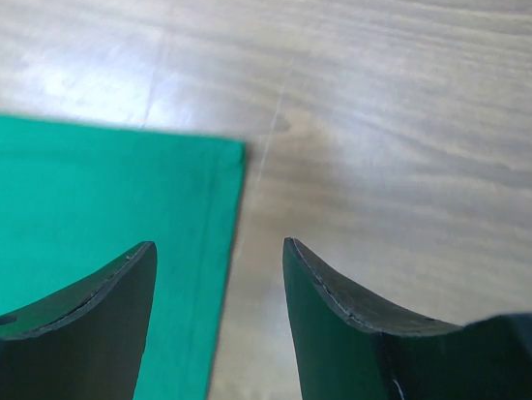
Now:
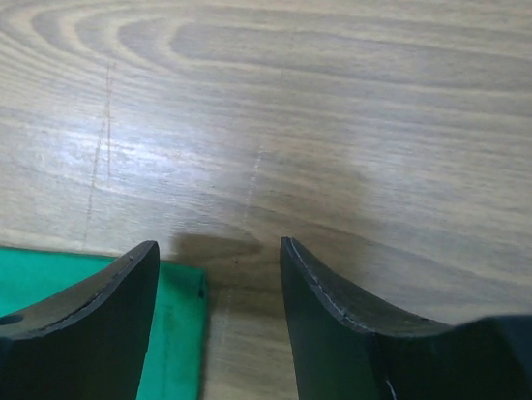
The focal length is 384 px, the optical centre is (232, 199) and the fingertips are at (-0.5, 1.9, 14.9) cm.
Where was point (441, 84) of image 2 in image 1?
[439, 4]
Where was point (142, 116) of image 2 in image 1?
[201, 17]
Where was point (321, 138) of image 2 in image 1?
[344, 41]
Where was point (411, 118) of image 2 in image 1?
[414, 29]
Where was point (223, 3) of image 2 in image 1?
out of view
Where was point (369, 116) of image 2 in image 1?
[382, 27]
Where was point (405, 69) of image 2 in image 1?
out of view
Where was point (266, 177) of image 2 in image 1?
[298, 71]
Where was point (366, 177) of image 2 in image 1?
[375, 75]
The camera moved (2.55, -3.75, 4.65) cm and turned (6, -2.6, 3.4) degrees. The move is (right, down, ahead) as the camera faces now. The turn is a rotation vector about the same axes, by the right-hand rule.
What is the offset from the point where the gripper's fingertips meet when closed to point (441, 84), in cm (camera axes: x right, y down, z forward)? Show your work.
In image 1: (439, 4)
Lens distortion: small
Corrected for the turn = (439, 4) rotated by (-6, 2.6, -3.4) degrees = (441, 36)
Parallax in y = 36 - 84 = -48 px
Pixels from centre = 36 - 199 = -163 px
Depth = (focal length * move down - pixels from centre * move ahead) / parallax = (384 * (-3.75) - (-163) * 4.65) / (-48) = (-1440 - (-757.95)) / (-48) = -682.05 / (-48) = 14.2 cm
Right of the camera = (x - centre x) * depth / focal length = (441 - 232) * 14.2 / 384 = 7.7 cm
Down from the camera = (y - centre y) * depth / focal length = (84 - 199) * 14.2 / 384 = -4.3 cm
From the fingertips = (right, down, depth) - fingertips = (7.7, -4.3, 14.2) - (-0.5, 1.9, 14.9) = (8.2, -6.2, -0.7) cm
Is that point where the fingertips would close? no
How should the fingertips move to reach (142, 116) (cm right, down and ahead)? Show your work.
In image 1: (201, 17)
Lens distortion: small
Corrected for the turn = (201, 17) rotated by (-6, 2.6, -3.4) degrees = (210, 66)
Parallax in x = 210 - 142 = 68 px
Pixels from centre = 210 - 232 = -22 px
Depth = (focal length * move right - pixels from centre * move ahead) / parallax = (384 * 2.55 - (-22) * 4.65) / 68 = (979.2 - (-102.3)) / 68 = 1081.5 / 68 = 15.9 cm
Right of the camera = (x - centre x) * depth / focal length = (142 - 232) * 15.9 / 384 = -3.7 cm
Down from the camera = (y - centre y) * depth / focal length = (116 - 199) * 15.9 / 384 = -3.4 cm
From the fingertips = (right, down, depth) - fingertips = (-3.7, -3.4, 15.9) - (-0.5, 1.9, 14.9) = (-3.2, -5.3, 1.0) cm
Is that point where the fingertips would close? no
